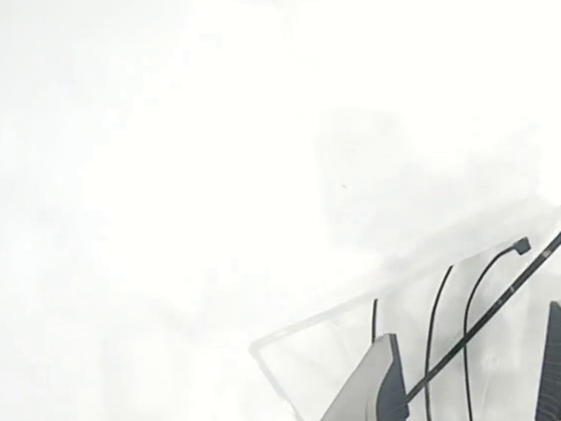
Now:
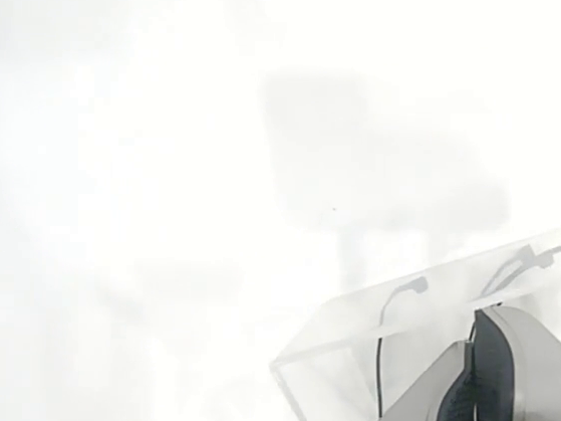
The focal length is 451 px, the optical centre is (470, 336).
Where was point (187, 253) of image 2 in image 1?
[204, 237]
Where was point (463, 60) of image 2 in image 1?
[458, 37]
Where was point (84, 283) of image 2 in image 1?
[113, 269]
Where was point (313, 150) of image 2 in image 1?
[318, 132]
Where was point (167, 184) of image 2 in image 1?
[185, 171]
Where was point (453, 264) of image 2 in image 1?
[455, 242]
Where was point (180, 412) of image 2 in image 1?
[199, 394]
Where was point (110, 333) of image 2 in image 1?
[136, 316]
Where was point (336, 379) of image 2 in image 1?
[345, 360]
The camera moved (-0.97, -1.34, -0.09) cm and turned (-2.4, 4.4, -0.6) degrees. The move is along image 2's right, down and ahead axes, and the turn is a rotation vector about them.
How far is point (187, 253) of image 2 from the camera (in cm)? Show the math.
In image 1: (204, 237)
Lens distortion: small
With the camera's turn undone = (204, 237) rotated by (2.4, -4.4, 0.6) degrees = (153, 208)
Disparity in y = 208 - 253 = -45 px
Pixels from centre = 208 - 336 = -128 px
Depth = (focal length · move down - pixels from centre · move ahead) / disparity = (451 · (-1.34) - (-128) · (-0.09)) / (-45) = (-604.34 - 11.52) / (-45) = -615.86 / (-45) = 13.7 cm
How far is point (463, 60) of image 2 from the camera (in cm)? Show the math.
In image 1: (458, 37)
Lens distortion: small
With the camera's turn undone = (458, 37) rotated by (2.4, -4.4, 0.6) degrees = (426, 7)
Disparity in y = 7 - 60 = -53 px
Pixels from centre = 7 - 336 = -329 px
Depth = (focal length · move down - pixels from centre · move ahead) / disparity = (451 · (-1.34) - (-329) · (-0.09)) / (-53) = (-604.34 - 29.61) / (-53) = -633.95 / (-53) = 12.0 cm
